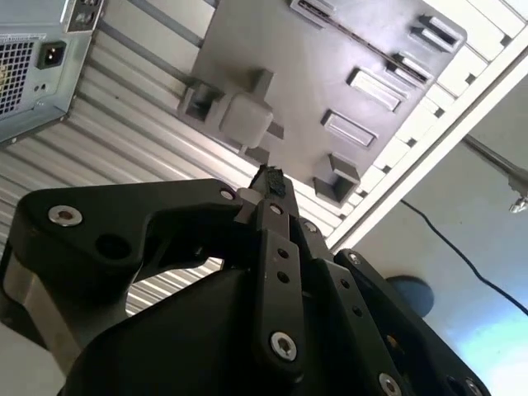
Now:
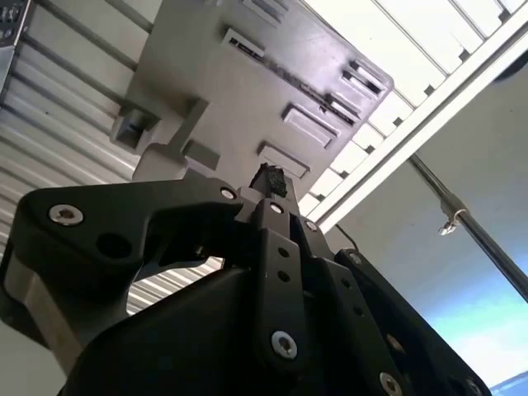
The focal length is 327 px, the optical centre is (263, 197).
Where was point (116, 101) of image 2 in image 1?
[182, 80]
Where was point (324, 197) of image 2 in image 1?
[390, 169]
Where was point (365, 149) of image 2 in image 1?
[434, 113]
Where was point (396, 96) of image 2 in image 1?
[469, 51]
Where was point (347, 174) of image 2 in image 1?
[415, 142]
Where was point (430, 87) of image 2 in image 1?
[506, 37]
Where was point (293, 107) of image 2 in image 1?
[359, 70]
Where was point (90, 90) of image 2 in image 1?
[158, 71]
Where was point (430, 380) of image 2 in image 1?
on the gripper
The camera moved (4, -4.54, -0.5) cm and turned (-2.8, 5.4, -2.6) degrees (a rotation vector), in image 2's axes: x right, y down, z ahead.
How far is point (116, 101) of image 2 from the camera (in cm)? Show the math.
Same point in image 1: (182, 80)
Lens distortion: small
Without the rotation = (182, 80) rotated by (2.8, -5.4, 2.6) degrees = (153, 54)
Disparity in y = 54 - 101 = -47 px
Pixels from centre = 54 - 197 = -143 px
Depth = (focal length * move down - pixels from centre * move ahead) / disparity = (327 * (-4.54) - (-143) * (-0.5)) / (-47) = (-1484.58 - 71.5) / (-47) = -1556.08 / (-47) = 33.1 cm
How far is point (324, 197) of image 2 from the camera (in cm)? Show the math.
Same point in image 1: (390, 169)
Lens distortion: small
Without the rotation = (390, 169) rotated by (2.8, -5.4, 2.6) degrees = (358, 159)
Disparity in y = 159 - 197 = -38 px
Pixels from centre = 159 - 197 = -38 px
Depth = (focal length * move down - pixels from centre * move ahead) / disparity = (327 * (-4.54) - (-38) * (-0.5)) / (-38) = (-1484.58 - 19) / (-38) = -1503.58 / (-38) = 39.6 cm
